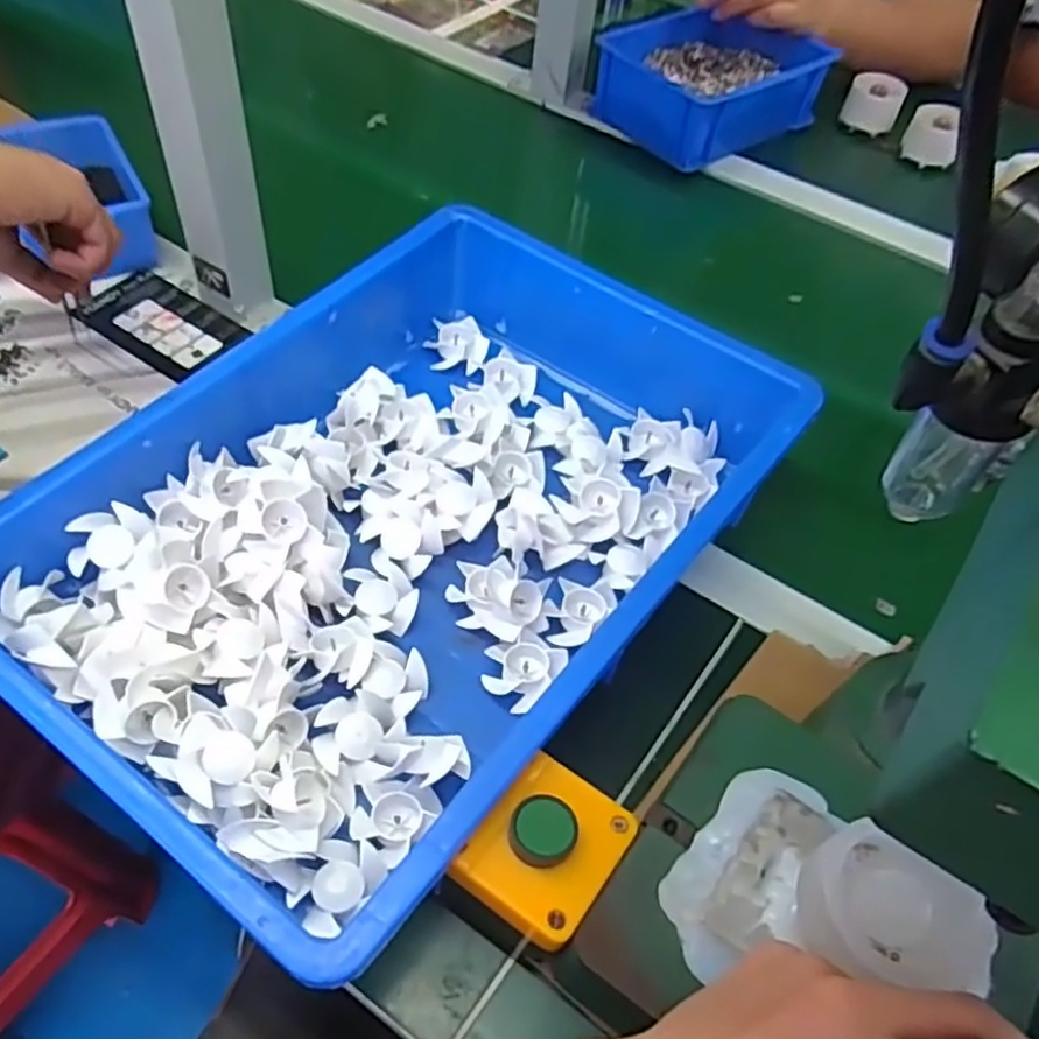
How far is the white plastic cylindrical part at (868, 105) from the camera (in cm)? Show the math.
Edge pixels: (886, 74), (861, 134)
Actual size ≈ 6.5 cm
Size in pixels = √((886 - 861)² + (134 - 74)²) = 65 px
Focal length ≈ 810 px
Distance from the camera = focal length × actual size / size in pixels = 810 × 6.5 / 65 = 81.0 cm
